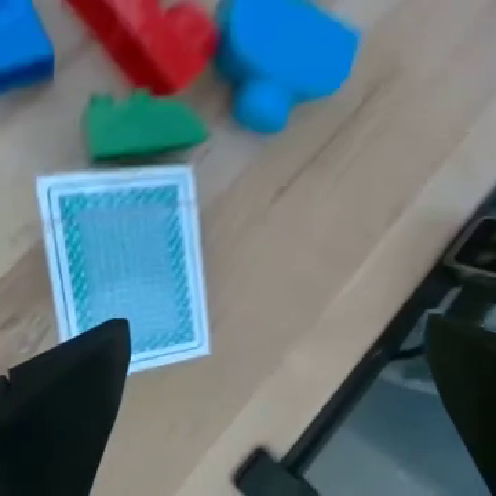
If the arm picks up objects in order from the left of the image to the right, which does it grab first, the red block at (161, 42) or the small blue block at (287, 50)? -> the red block
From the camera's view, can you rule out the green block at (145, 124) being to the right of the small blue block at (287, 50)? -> yes
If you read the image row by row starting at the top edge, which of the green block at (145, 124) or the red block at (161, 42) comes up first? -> the red block
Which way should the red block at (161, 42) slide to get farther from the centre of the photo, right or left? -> left
